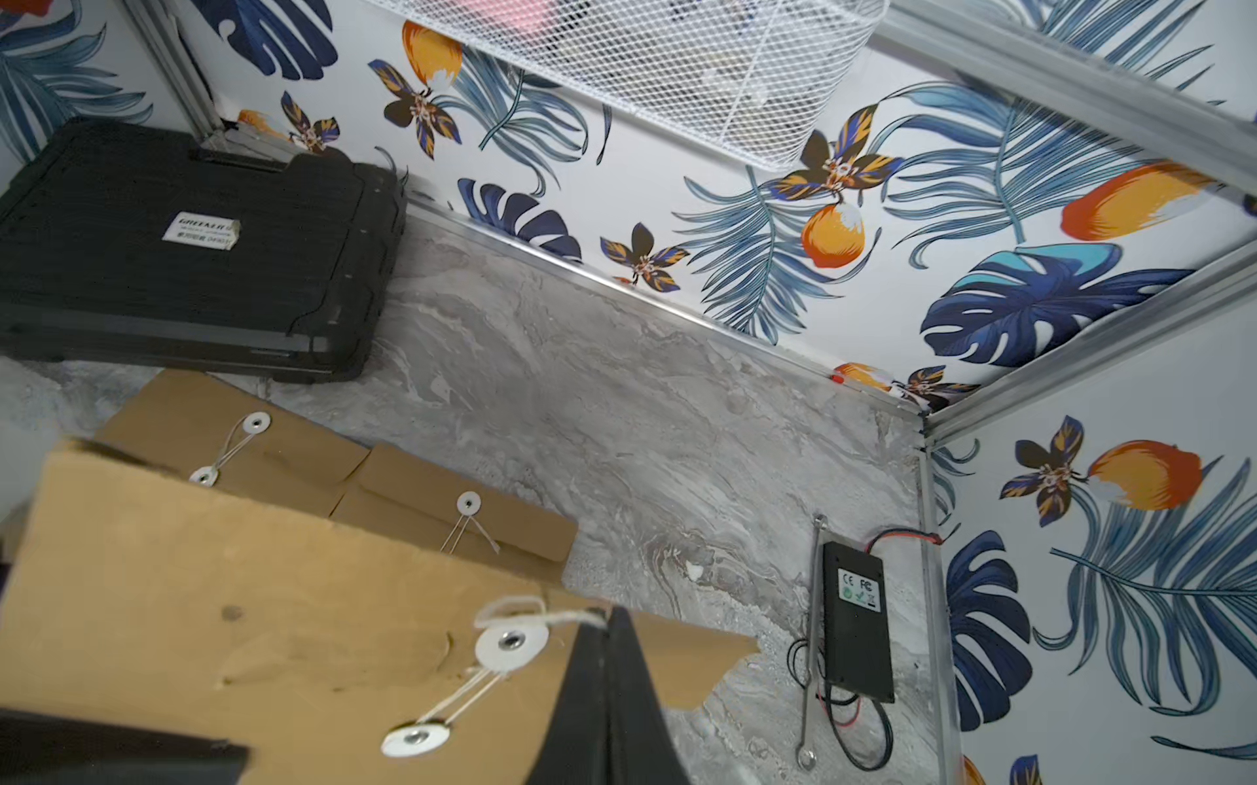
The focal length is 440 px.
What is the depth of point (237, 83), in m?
0.637
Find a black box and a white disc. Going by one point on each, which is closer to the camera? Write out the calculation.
Black box: pixel (111, 292), depth ≈ 42.6 cm
White disc: pixel (412, 740), depth ≈ 17.8 cm
Comparison: 17.8 < 42.6
Answer: white disc
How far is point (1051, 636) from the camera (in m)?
0.446
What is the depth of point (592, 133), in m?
0.533
